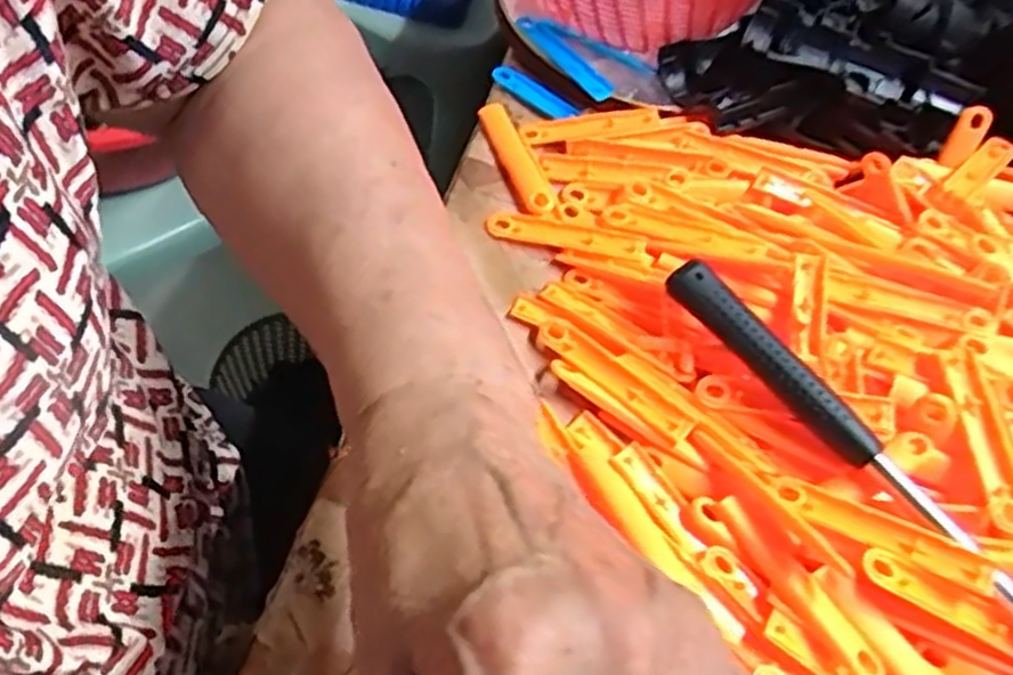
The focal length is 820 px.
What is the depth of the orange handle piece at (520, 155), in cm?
43.5
